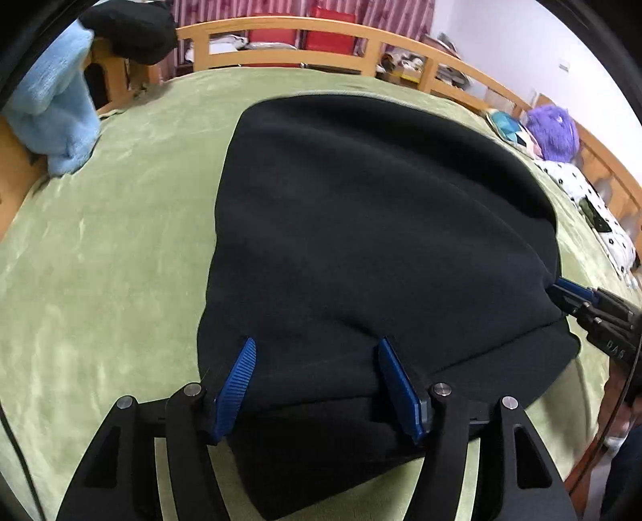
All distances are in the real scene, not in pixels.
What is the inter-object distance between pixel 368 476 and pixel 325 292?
9.9 cm

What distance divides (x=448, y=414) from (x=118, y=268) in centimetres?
23.9

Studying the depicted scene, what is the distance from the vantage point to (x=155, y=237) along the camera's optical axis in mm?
183

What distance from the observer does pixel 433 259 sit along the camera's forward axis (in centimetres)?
13.8

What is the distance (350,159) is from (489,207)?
0.125 metres

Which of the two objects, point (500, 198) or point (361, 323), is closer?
point (361, 323)

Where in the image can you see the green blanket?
(100, 261)

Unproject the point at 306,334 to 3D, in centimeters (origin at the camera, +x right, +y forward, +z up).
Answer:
(-0.5, 12.1, -2.8)

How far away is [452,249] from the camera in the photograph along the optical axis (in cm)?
14.1

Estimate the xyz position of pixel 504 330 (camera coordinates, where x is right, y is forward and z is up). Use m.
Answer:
(0.119, 0.121, -0.032)

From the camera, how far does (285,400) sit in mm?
98

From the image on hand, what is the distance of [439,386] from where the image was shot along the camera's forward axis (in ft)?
0.239

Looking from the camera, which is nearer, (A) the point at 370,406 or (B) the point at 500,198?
(A) the point at 370,406

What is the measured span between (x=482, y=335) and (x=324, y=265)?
104 millimetres

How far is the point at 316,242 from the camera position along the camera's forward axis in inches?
5.64

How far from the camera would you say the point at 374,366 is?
10.7cm

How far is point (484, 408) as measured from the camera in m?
0.064

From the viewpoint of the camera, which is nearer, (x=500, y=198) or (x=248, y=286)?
(x=248, y=286)
